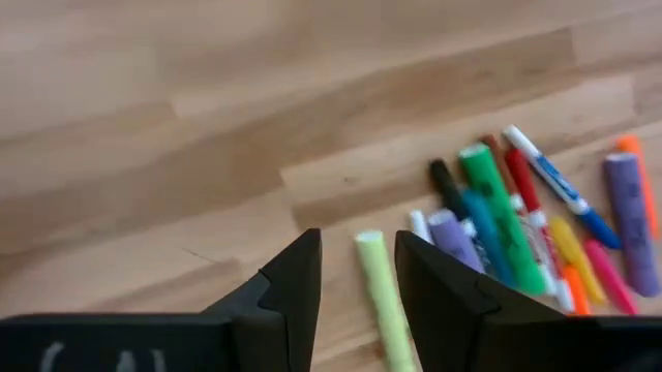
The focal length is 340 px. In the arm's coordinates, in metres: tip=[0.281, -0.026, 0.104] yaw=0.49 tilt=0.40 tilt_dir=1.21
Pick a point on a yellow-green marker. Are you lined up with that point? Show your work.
Yellow-green marker: pixel (385, 300)
Going straight down, the gripper lands at: (299, 204)
Offset right in the picture: about 0.053 m
Offset up in the picture: about -0.064 m
Picture right, in the arm's axes = (cos(yaw), sin(yaw)) = (cos(0.49), sin(0.49)) = (0.882, 0.471)
Picture up, in the arm's axes = (-sin(yaw), cos(yaw)) = (-0.471, 0.882)
Move = offset right * picture right + offset up * picture up = 0.053 * (0.882, 0.471) + (-0.064) * (-0.471, 0.882) = (0.077, -0.031) m
Goal = tip + move = (0.281, -0.026) + (0.077, -0.031) = (0.358, -0.057) m
Distance to move = sqrt(0.077^2 + (-0.031)^2) = 0.083 m
Lined up (within 0.02 m)? 0.083 >= 0.02, so no
